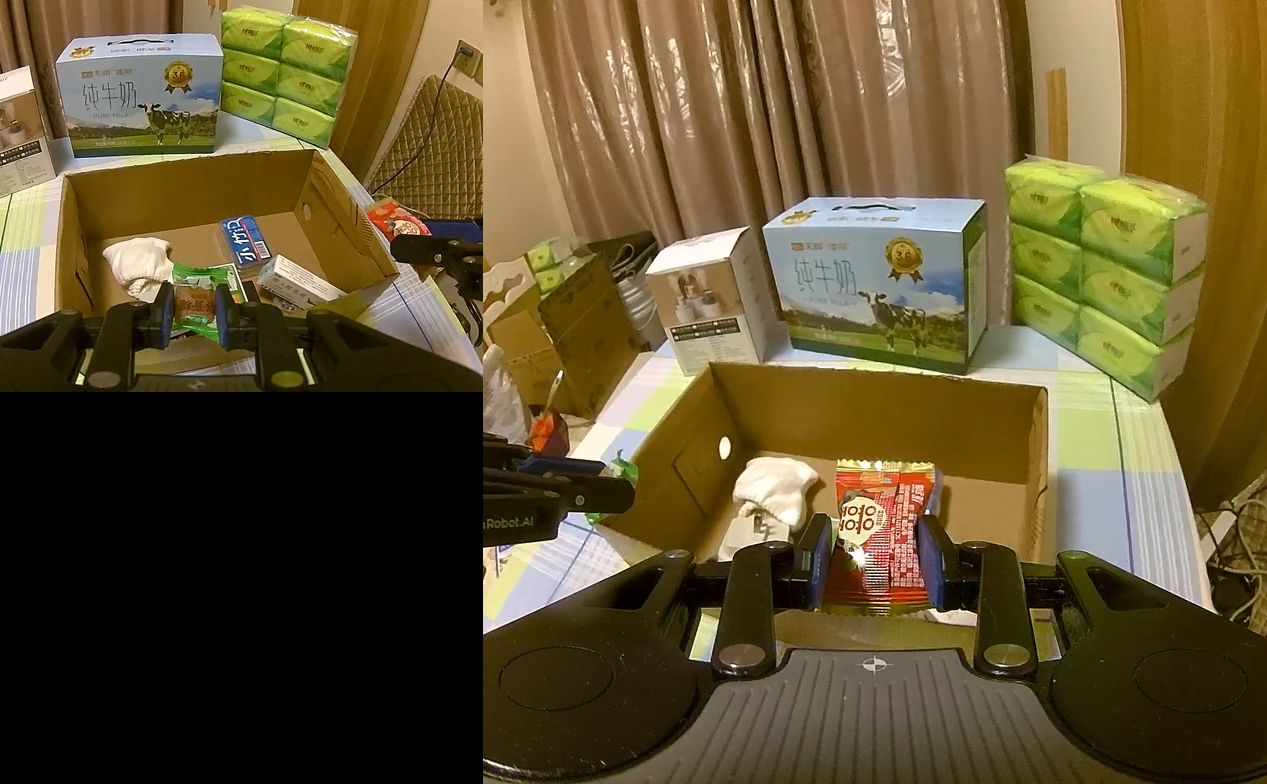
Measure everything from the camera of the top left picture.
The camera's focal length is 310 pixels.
What's the distance to the small white carton seen at (297, 283) from the camera position? -> 34.7 centimetres.
Is the gap between the camera and the quilted chair seen at (448, 149) smaller than 100 centimetres? Yes or no? -> Yes.
How far does the white sock seen at (142, 260) lie from the point of view of this shot? -> 35.8 centimetres.
What's the range from the camera to the spot at pixel (218, 181)? -> 41.8 centimetres.
How far is the open cardboard box seen at (188, 195) from me, looking through this camera? -> 41.9 centimetres.
Please report the distance between the lens and the spot at pixel (5, 96). -> 35.4 centimetres.
Not the pixel distance, the real one: how far is the spot at pixel (47, 326) from the small white product box seen at (5, 132)? -> 45.7 centimetres.
